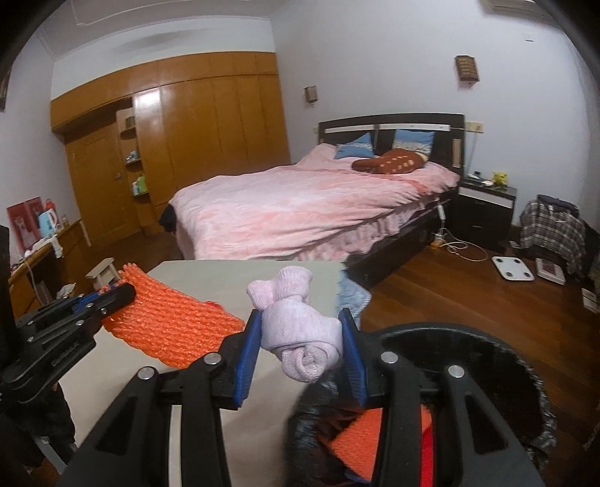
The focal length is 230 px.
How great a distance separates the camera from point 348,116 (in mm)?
2415

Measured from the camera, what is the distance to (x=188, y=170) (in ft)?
9.224

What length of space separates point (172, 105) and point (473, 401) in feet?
11.740

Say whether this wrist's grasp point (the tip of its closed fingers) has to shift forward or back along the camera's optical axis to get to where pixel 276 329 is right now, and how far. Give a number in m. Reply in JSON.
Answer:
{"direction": "back", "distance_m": 0.026}

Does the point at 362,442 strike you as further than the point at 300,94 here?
No

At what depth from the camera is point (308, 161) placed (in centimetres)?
247.7

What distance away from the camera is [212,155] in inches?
116.07

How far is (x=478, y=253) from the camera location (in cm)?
132.4

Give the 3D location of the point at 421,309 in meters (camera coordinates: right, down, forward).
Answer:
(0.601, 0.270, 1.009)

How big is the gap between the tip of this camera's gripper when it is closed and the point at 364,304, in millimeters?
494

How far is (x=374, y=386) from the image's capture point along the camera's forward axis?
0.215ft

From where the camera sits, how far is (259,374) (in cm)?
29.2

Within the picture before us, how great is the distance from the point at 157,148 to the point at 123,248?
4.842ft

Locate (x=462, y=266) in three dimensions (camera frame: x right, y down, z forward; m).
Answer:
(1.056, 0.074, 1.236)

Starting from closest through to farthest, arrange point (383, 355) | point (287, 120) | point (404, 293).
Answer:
1. point (383, 355)
2. point (404, 293)
3. point (287, 120)

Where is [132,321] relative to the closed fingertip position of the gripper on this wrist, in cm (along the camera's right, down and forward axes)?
(-13.9, 1.7, 1.8)

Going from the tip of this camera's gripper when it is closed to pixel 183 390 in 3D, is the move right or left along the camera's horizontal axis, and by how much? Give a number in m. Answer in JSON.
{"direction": "left", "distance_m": 0.039}

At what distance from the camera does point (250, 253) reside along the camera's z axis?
2.460 ft

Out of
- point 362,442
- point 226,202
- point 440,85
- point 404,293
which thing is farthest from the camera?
point 440,85

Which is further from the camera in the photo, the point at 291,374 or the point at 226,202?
the point at 226,202

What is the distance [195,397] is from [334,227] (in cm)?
90.3

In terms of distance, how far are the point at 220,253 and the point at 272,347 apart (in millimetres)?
668

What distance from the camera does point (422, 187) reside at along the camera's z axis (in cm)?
125.2

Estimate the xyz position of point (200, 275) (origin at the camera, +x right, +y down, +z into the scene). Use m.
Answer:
(-0.261, 0.053, 0.562)

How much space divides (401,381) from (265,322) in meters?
0.070

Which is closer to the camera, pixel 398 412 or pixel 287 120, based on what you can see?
pixel 398 412

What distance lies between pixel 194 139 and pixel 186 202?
79.46 inches
